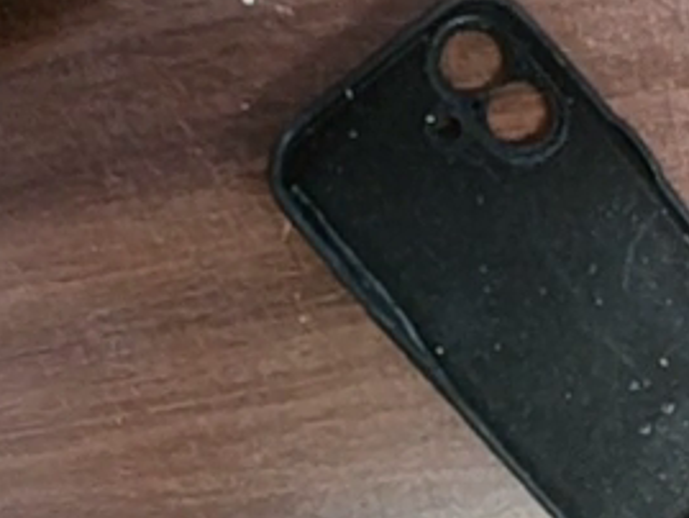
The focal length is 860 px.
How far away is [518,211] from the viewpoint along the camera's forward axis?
8.26 inches

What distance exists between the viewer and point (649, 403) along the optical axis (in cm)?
21.1

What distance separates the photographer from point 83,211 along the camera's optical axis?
0.684ft

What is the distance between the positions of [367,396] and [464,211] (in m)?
0.051

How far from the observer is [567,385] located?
21.1 cm

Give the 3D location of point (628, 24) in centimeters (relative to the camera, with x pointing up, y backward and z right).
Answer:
(6.2, -21.2, 7.3)

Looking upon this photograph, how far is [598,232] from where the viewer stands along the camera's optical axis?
0.210 metres

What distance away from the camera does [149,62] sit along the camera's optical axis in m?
0.209

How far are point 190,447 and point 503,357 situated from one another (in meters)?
0.081

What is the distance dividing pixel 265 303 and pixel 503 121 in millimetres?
74

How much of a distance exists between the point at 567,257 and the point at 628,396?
4.0cm

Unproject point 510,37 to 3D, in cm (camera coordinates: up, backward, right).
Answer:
(5.6, -20.9, 4.1)

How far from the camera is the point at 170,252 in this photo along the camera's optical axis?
20.9 centimetres

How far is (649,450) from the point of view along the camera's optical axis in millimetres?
211

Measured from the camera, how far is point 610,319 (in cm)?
21.1

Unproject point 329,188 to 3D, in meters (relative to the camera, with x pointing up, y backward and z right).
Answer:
(0.017, -0.208, -0.004)

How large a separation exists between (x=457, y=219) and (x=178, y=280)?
0.229 ft
